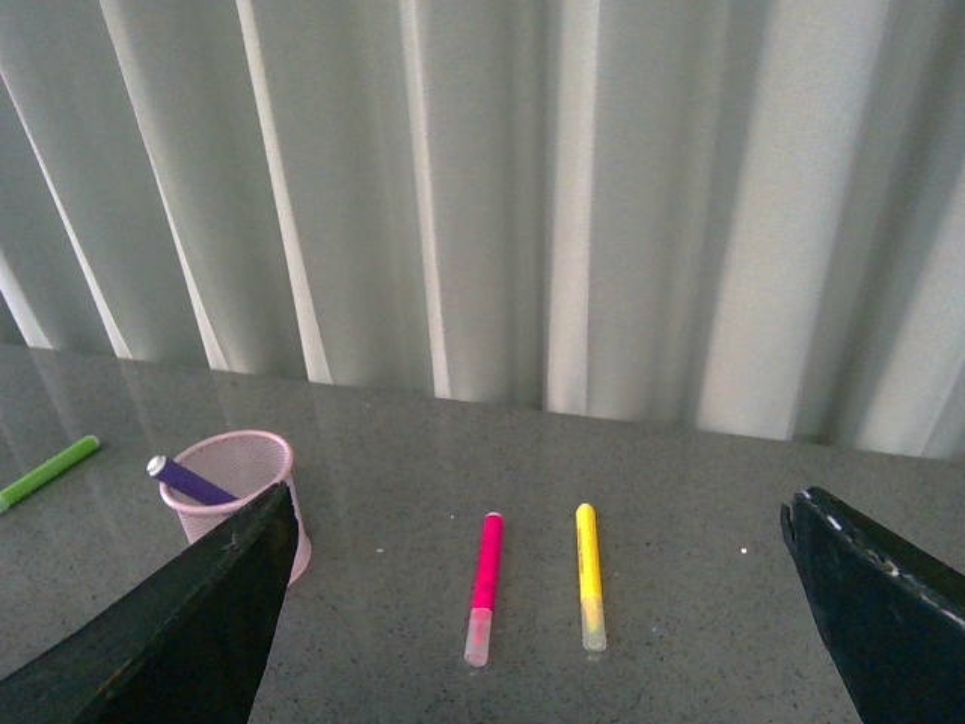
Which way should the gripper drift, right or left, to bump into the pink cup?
Left.
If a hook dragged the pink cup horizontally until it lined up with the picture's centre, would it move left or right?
Right.
